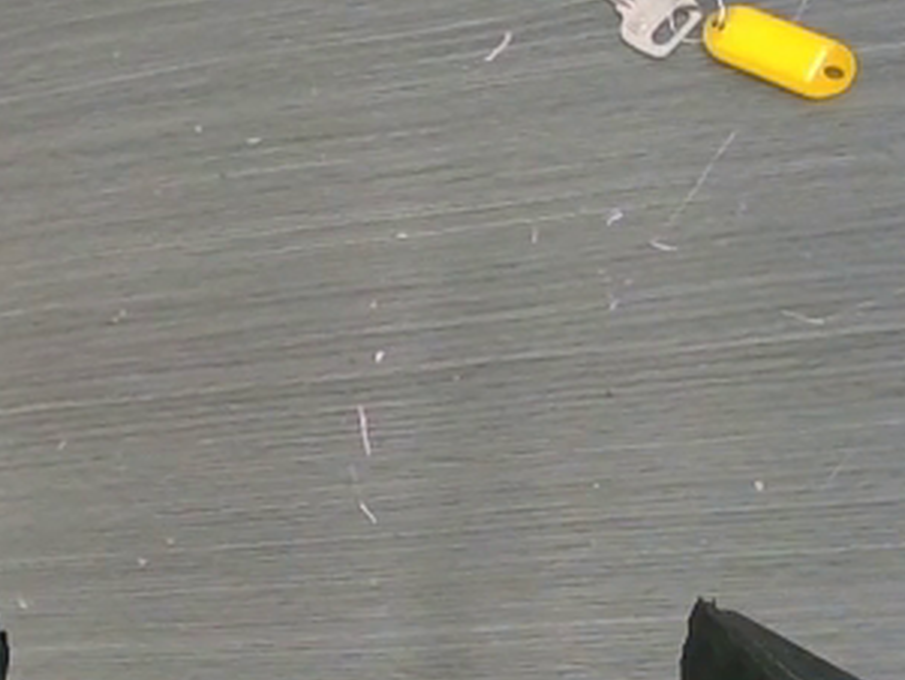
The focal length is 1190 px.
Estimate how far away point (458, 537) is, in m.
0.370
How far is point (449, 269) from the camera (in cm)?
38.5
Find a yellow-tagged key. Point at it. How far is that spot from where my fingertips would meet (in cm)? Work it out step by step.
Where the fingertips would meet: pixel (336, 634), depth ≈ 14.9 cm
Yellow-tagged key: pixel (747, 40), depth ≈ 36.8 cm
Ahead = object depth − fingertip depth = 36.8 − 14.9 = 21.9 cm
Right of the fingertips ≈ 12.6 cm
Down from the fingertips ≈ -15.9 cm
Total distance = √(ahead² + right² + down²) = √(21.9² + 12.6² + (-15.9)²) = 29.9 cm
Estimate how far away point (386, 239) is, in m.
0.392
